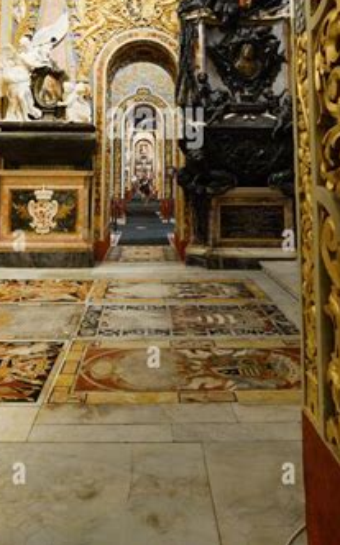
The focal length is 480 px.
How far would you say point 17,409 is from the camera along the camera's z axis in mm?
2680

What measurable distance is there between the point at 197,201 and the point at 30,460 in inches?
225

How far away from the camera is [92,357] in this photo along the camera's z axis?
3.42 m

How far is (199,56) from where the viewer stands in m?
7.18

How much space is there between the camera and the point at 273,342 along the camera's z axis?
12.2ft

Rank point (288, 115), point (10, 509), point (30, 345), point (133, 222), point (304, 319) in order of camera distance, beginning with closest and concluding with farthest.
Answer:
point (304, 319), point (10, 509), point (30, 345), point (288, 115), point (133, 222)

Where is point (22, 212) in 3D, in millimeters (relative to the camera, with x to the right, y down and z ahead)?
(-2226, -952, 7137)

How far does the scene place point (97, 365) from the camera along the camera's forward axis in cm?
327

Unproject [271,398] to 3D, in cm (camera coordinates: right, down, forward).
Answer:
(54, 62, 282)

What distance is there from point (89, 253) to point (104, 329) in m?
3.17

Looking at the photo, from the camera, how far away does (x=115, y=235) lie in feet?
41.6

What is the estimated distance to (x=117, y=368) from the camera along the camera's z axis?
3217 mm

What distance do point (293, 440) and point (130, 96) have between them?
18.4 m

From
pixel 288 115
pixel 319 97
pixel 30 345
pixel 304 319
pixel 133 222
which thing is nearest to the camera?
pixel 319 97

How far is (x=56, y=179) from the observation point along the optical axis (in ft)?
23.3

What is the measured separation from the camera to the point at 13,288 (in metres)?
5.75

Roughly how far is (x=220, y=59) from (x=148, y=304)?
14.7 feet

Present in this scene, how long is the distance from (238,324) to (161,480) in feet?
7.38

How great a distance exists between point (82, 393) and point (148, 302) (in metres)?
2.22

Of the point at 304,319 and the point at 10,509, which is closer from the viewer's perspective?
the point at 304,319

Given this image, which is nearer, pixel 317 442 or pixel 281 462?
pixel 317 442

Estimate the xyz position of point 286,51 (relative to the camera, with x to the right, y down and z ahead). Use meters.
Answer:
(1.92, -3.65, 7.40)
